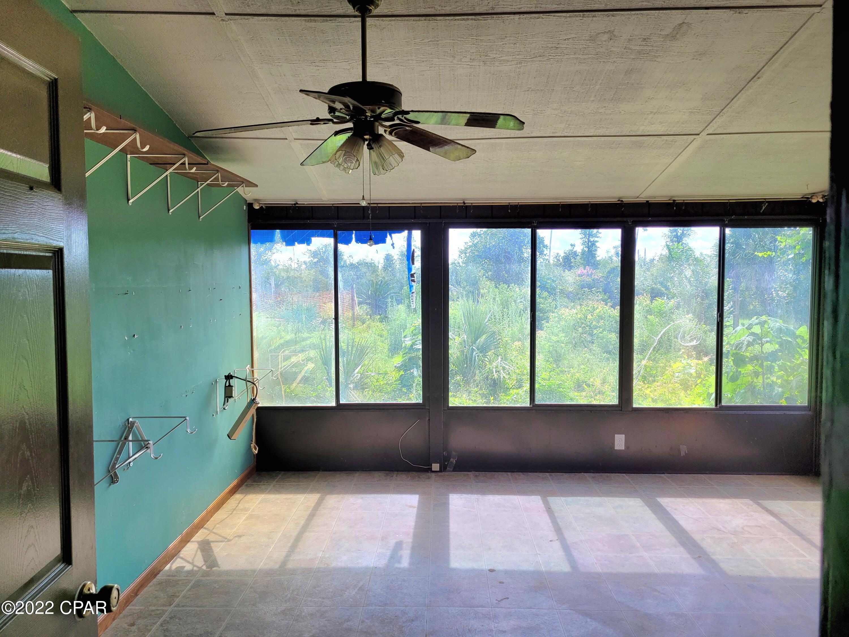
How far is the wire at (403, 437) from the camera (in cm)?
513.3
